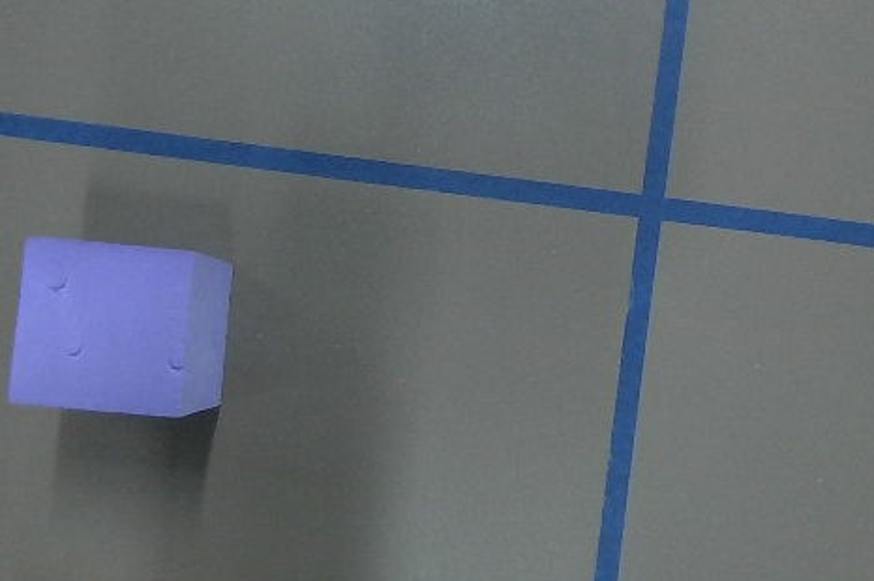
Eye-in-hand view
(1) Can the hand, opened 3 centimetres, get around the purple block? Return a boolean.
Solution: False
